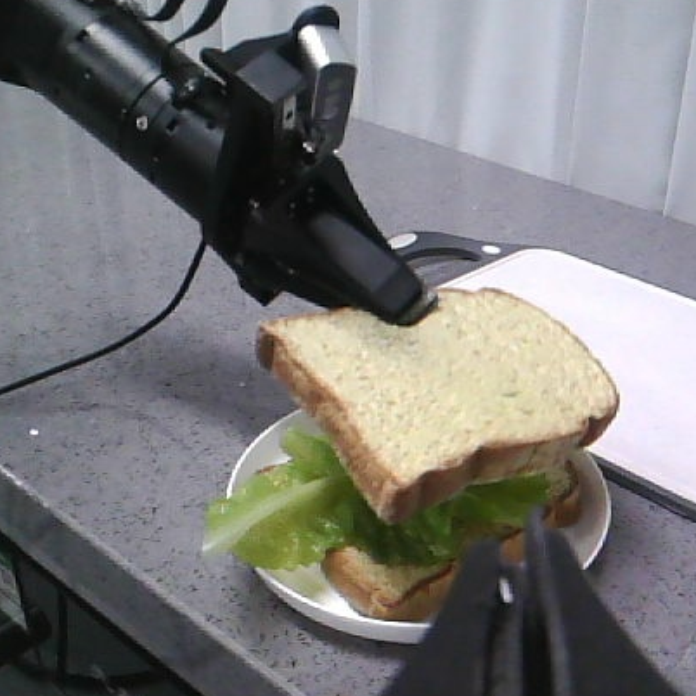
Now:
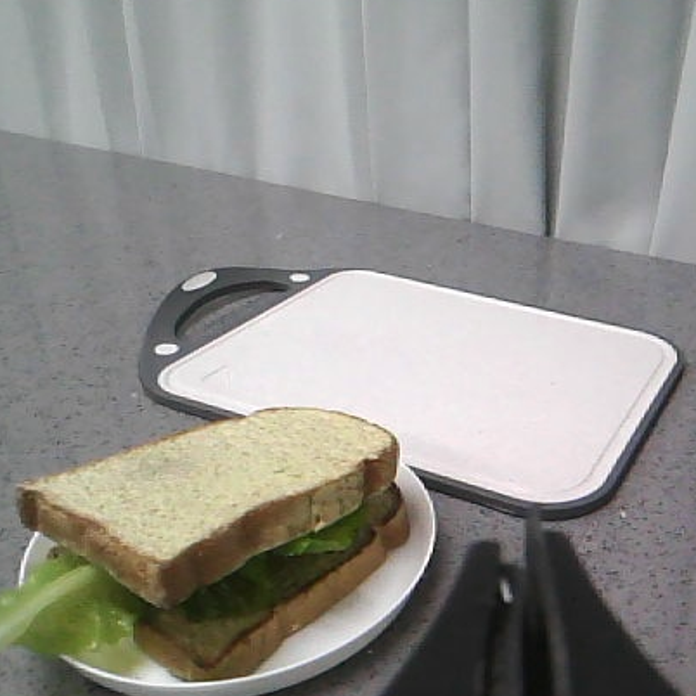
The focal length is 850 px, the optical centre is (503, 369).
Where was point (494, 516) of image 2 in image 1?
[663, 514]
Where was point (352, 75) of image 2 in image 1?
[567, 56]
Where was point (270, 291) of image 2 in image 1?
[463, 259]
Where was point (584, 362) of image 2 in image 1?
out of view
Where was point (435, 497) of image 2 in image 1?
[607, 484]
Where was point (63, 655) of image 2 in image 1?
[259, 568]
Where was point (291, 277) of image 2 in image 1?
[483, 248]
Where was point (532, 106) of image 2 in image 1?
out of view
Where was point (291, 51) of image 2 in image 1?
[511, 27]
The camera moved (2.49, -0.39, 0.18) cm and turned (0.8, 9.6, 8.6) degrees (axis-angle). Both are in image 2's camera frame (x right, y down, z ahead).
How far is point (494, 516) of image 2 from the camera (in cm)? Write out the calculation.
Match in image 1: (663, 514)
Lens distortion: small
Corrected for the turn = (663, 514) rotated by (-0.8, -9.6, -8.6) degrees = (540, 509)
Shift in x = 540 − 494 = 46 px
Pixels from centre = 540 − 503 = 37 px
Depth = (focal length × move right − pixels from centre × move ahead) / shift = (850 × 2.49 − 37 × 0.18) / 46 = (2116.5 − 6.66) / 46 = 2109.84 / 46 = 45.9 cm
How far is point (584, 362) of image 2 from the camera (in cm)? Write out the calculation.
Match in image 1: out of view, so can't triangulate
Depth by eye ≈ 60.4 cm
